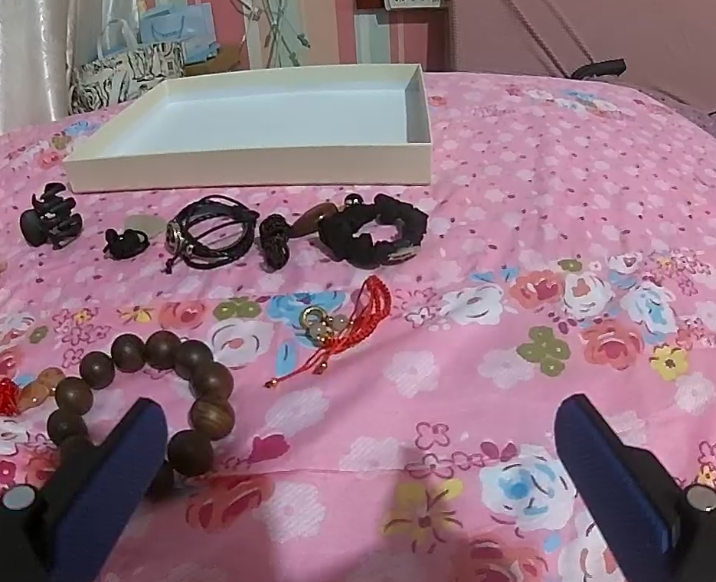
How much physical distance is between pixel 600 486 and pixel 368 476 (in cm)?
10.5

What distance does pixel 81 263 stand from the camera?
292 mm

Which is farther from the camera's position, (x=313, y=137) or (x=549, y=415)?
(x=313, y=137)

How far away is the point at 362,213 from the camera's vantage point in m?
0.30

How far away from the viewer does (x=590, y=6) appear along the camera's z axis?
924 mm

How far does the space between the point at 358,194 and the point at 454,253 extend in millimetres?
98

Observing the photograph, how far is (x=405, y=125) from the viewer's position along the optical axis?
1.433 ft

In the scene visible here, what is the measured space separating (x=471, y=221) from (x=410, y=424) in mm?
164

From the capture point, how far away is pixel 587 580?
0.13m

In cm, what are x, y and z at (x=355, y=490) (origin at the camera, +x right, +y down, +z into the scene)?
(-0.1, 7.5, 16.7)

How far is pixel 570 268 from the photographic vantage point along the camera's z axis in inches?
10.23

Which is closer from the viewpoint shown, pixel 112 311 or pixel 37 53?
pixel 112 311

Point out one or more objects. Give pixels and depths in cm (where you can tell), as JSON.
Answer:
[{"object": "empty white tray", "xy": [251, 161], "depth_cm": 34.3}, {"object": "dark wooden bead bracelet", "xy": [151, 391]}, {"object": "pink headboard", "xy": [662, 32], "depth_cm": 94.0}, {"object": "patterned bag", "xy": [126, 70], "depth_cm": 73.8}, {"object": "red tassel charm", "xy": [352, 328], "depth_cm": 23.3}, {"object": "black scrunchie", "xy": [375, 232]}]

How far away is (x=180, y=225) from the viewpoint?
292 mm

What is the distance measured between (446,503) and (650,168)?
0.35m

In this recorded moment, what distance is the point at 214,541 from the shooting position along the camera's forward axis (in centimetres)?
15.0

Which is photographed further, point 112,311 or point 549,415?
point 112,311

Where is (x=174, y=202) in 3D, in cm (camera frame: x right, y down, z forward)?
(-14.6, -6.9, 35.2)
